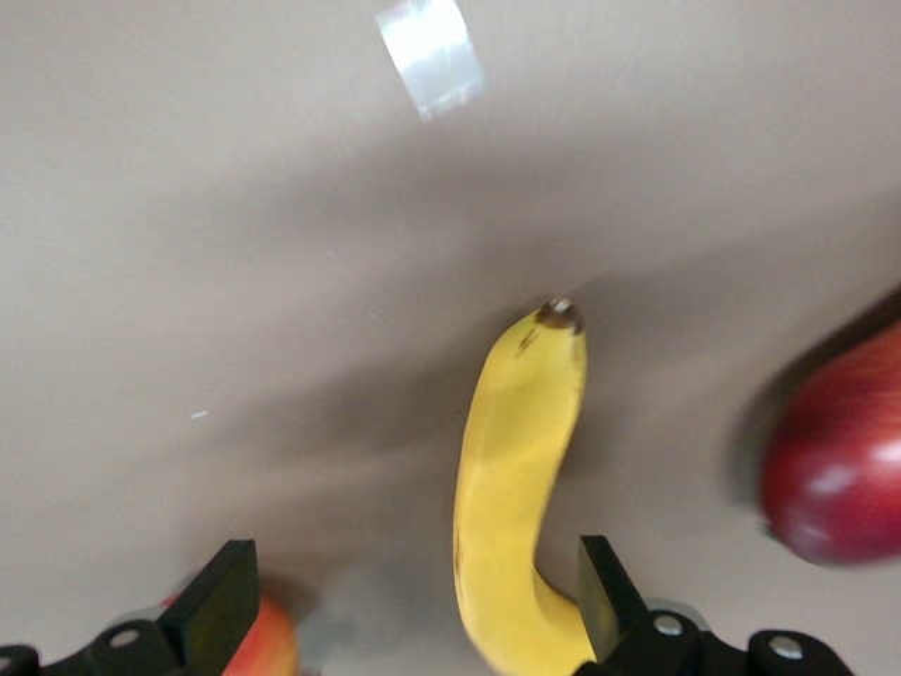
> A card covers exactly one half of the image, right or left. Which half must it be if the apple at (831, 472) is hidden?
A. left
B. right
B. right
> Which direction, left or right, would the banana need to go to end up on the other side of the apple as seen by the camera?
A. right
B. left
A. right
